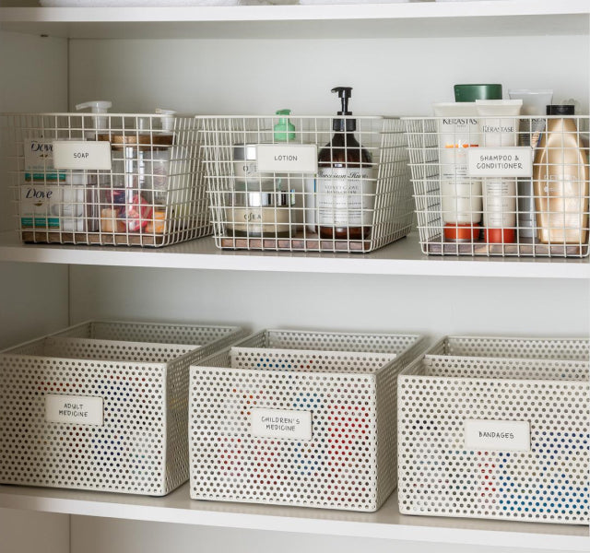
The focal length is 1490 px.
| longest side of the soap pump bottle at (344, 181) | 0.20 m |
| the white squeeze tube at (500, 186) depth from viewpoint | 1.89 m |
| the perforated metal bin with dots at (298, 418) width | 0.24 m |
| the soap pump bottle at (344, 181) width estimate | 0.07 m |
